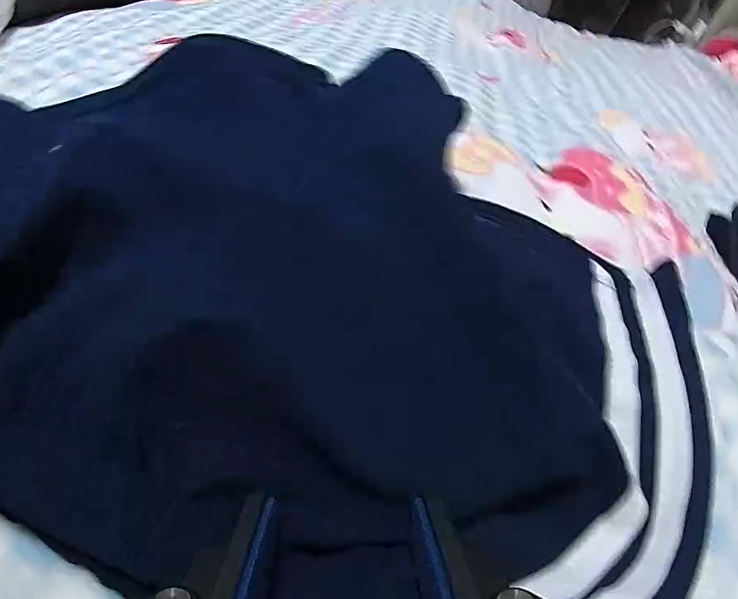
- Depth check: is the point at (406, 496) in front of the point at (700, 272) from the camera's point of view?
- Yep.
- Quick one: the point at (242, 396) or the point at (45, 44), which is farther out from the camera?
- The point at (45, 44), I'd say.
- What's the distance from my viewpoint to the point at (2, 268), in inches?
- Its depth is about 5.0 inches.
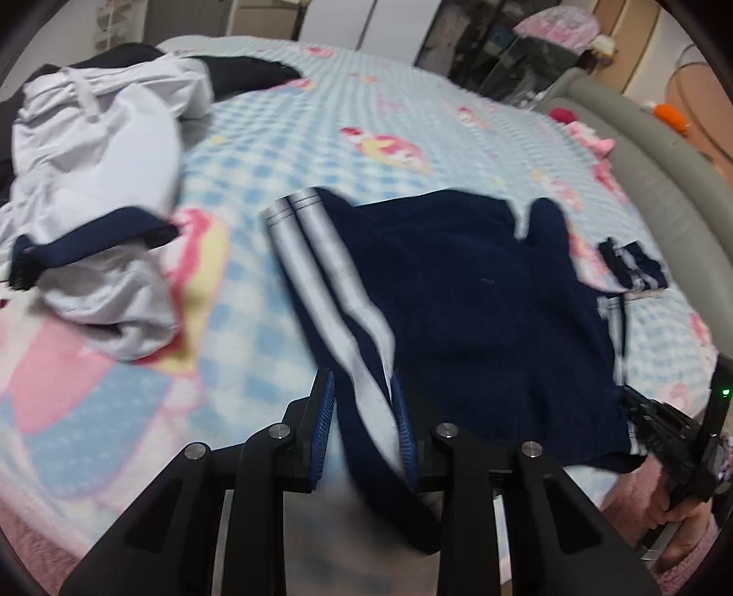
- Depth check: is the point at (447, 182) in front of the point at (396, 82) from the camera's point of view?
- Yep.
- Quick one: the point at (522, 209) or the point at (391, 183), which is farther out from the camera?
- The point at (522, 209), I'd say.
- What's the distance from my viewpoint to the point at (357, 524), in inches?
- Its depth is about 3.6 inches.
